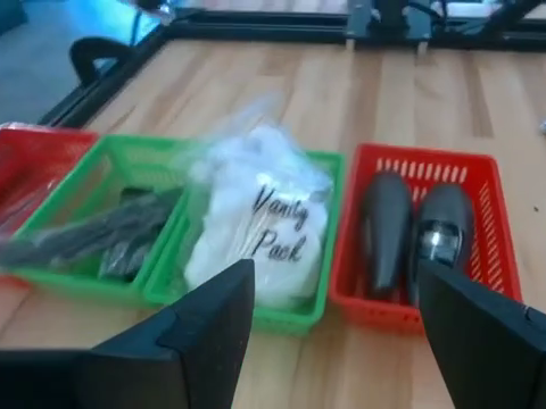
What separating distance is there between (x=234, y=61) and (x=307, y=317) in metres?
0.46

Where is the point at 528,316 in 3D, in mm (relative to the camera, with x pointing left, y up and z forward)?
(-49, -22, 65)

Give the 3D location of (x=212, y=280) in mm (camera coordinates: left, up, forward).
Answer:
(14, -18, 90)

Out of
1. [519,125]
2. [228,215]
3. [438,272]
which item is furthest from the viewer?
[519,125]

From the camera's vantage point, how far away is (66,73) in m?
2.60

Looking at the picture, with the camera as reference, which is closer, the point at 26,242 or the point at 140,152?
the point at 26,242

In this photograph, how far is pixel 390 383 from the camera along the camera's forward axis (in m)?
0.23

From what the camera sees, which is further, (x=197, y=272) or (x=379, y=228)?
(x=379, y=228)

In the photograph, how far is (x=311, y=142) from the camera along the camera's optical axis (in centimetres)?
41.3

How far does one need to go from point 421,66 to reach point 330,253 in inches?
15.15

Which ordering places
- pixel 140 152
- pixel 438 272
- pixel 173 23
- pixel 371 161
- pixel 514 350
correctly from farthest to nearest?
pixel 173 23 → pixel 140 152 → pixel 371 161 → pixel 438 272 → pixel 514 350

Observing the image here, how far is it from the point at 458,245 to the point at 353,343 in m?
0.10

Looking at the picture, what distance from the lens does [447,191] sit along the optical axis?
0.922 ft

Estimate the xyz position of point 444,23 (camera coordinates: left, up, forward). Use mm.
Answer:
(-256, 272, 527)

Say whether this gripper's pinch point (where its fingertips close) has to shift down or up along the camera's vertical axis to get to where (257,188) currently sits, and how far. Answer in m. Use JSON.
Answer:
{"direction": "up", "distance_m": 0.030}

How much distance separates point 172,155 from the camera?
354 mm

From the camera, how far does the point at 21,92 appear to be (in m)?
2.47

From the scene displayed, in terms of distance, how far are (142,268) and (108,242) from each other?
5.7 centimetres

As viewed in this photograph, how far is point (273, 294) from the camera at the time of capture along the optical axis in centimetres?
23.0

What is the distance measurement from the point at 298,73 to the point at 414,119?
0.612ft

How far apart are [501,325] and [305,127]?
38.6cm

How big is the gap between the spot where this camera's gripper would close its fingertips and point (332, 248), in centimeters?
14.0

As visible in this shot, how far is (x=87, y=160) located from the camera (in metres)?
0.34

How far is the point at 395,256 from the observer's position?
257mm

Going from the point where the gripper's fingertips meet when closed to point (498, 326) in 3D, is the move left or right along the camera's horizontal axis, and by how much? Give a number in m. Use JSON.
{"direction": "right", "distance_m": 0.021}

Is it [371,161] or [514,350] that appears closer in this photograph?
[514,350]

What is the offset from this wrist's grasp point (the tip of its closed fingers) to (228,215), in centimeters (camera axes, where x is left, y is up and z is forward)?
(4.8, 1.3, 12.8)
